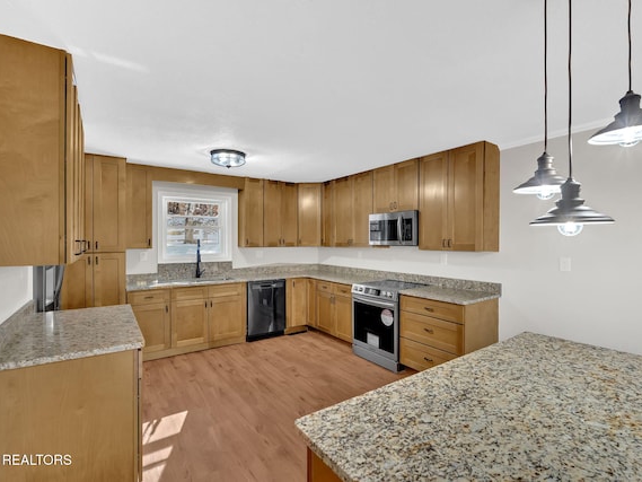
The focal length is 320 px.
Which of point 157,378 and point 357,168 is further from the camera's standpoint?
point 357,168

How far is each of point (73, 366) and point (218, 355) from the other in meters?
2.54

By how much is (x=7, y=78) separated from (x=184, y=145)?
1725mm

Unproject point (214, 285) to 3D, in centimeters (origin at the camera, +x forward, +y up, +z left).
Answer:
(431, -58, 140)

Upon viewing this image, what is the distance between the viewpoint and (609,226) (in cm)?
248

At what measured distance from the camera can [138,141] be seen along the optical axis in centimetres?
313

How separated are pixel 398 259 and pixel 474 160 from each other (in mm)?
1653

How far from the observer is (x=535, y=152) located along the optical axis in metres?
2.95

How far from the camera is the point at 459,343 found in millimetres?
2993

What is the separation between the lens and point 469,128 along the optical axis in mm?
2699

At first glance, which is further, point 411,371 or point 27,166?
point 411,371

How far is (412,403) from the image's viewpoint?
1.11 m

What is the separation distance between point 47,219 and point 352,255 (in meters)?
4.06

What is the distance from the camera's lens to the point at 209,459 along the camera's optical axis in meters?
2.19

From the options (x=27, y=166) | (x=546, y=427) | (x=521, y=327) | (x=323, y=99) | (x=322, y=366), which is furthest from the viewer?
(x=322, y=366)

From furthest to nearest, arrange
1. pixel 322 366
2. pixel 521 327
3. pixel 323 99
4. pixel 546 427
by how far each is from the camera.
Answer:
pixel 322 366 → pixel 521 327 → pixel 323 99 → pixel 546 427

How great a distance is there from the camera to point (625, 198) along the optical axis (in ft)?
7.91

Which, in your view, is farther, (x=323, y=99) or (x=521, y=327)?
(x=521, y=327)

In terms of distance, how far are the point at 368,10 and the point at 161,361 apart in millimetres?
4097

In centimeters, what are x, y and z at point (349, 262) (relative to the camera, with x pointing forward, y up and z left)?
(525, -35, -46)

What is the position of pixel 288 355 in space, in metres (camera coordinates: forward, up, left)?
(4.08, -1.44, 0.41)

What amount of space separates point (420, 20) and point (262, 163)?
9.32 feet

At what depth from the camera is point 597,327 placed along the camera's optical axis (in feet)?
8.45
